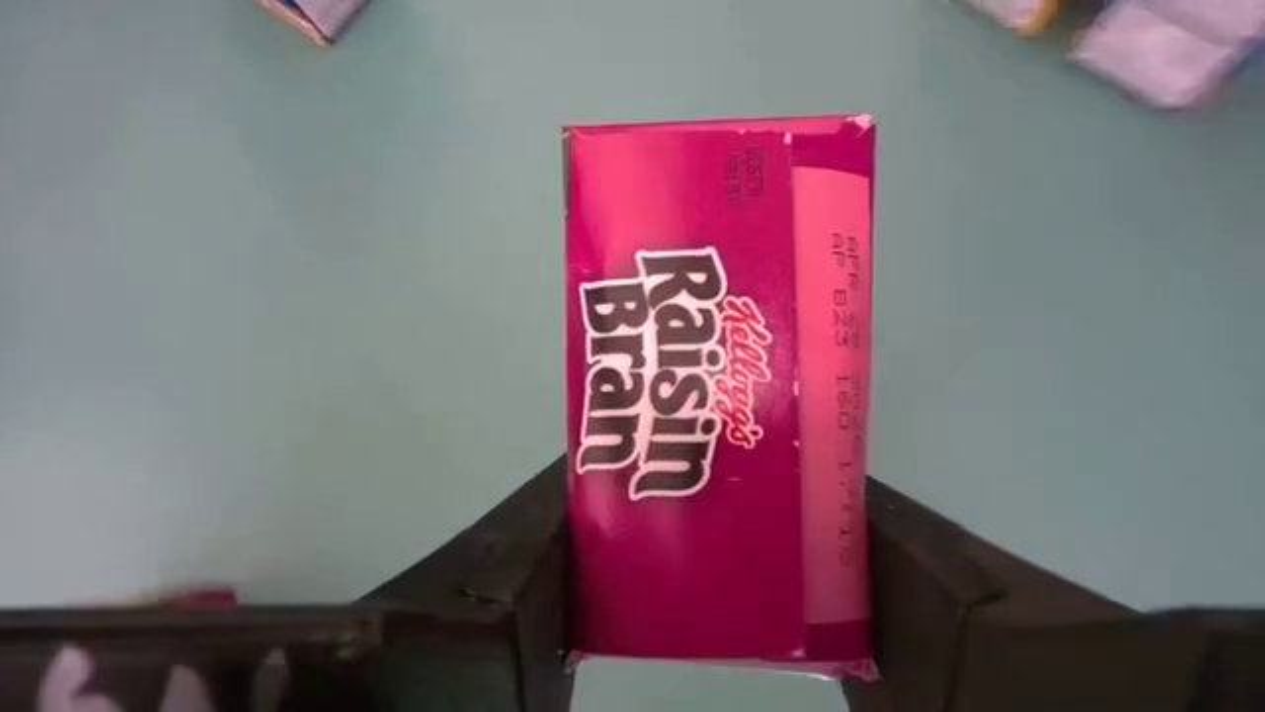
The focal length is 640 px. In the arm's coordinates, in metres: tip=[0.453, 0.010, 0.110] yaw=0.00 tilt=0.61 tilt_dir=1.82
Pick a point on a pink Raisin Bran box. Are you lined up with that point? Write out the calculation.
Pink Raisin Bran box: at (716, 386)
Spot straight below the gripper: (697, 474)
Offset right in the image ~ 0.005 m
Offset up in the image ~ 0.007 m
Image right, in the arm's axes = (cos(yaw), sin(yaw)) = (cos(0.00), sin(0.00)) = (1.000, 0.000)
Image up, in the arm's axes = (-sin(yaw), cos(yaw)) = (0.000, 1.000)
Move = offset right * image right + offset up * image up = 0.005 * (1.000, 0.000) + 0.007 * (0.000, 1.000) = (0.005, 0.007) m
New position = tip + move = (0.453, 0.010) + (0.005, 0.007) = (0.458, 0.017) m
Distance to move = sqrt(0.005**2 + 0.007**2) = 0.009 m
Lined up (within 0.02 m)? 0.009 < 0.02, so yes
